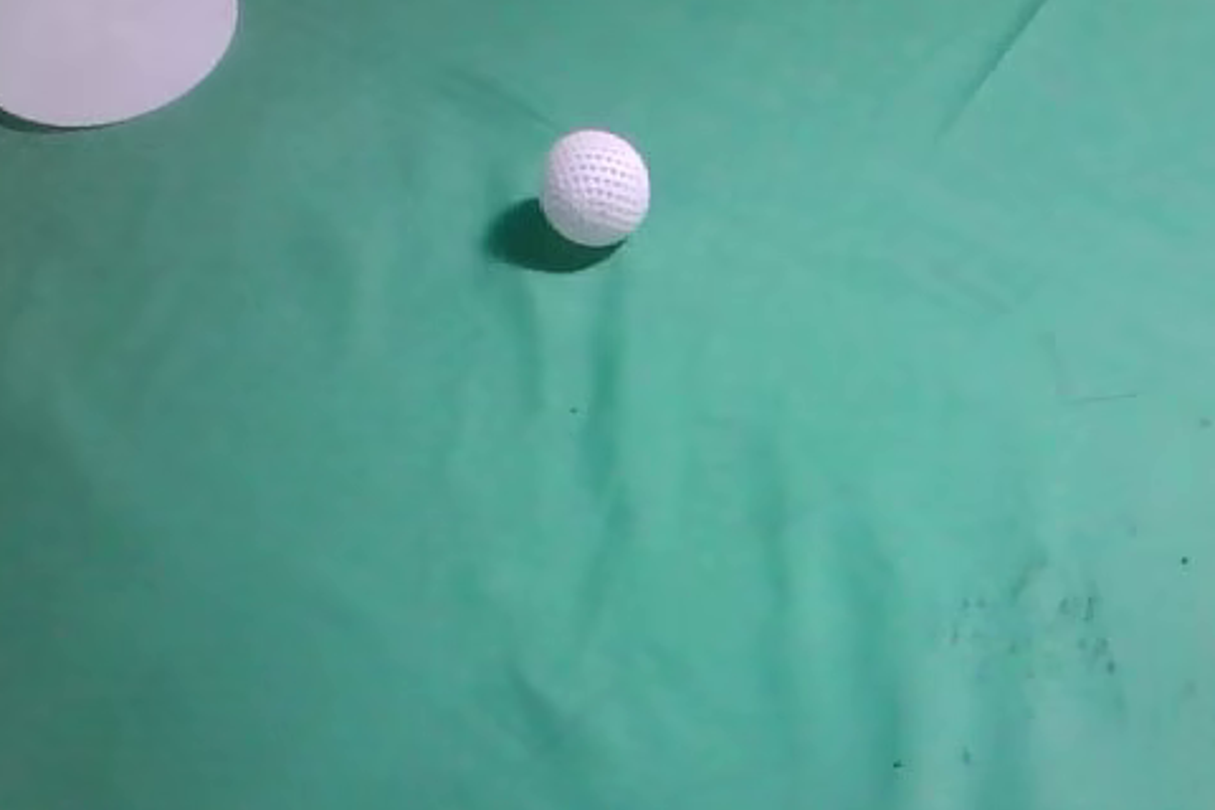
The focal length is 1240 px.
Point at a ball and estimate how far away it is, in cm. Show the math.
Position in the image: (593, 186)
Opposite edges: (594, 130), (594, 246)
Apparent size = 246 − 130 = 116 px
Real size ≈ 4.0 cm
Distance = focal length × real size ÷ apparent size = 1240 × 4.0 ÷ 116 = 42.8 cm
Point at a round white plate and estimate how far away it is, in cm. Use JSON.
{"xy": [77, 59], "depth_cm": 54.2}
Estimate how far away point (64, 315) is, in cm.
47.2
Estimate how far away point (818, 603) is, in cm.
37.9
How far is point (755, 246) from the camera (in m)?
0.462
